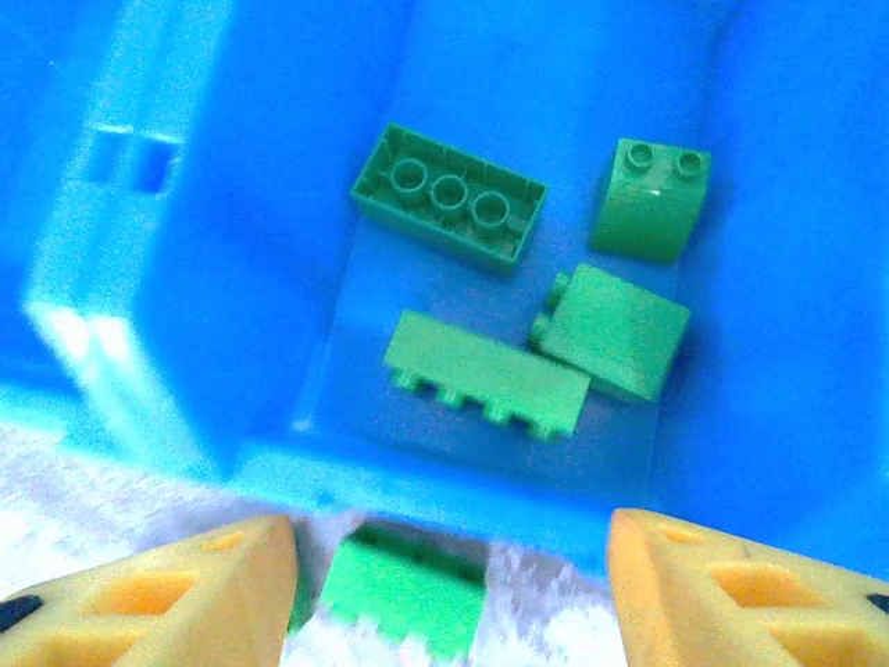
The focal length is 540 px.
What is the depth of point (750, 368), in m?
0.136
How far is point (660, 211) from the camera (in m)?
0.184
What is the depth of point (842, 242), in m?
0.108
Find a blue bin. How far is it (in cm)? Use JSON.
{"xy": [214, 291], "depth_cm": 12.6}
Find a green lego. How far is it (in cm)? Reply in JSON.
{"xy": [446, 198], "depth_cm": 20.0}
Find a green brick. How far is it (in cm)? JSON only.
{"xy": [514, 382], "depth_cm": 16.9}
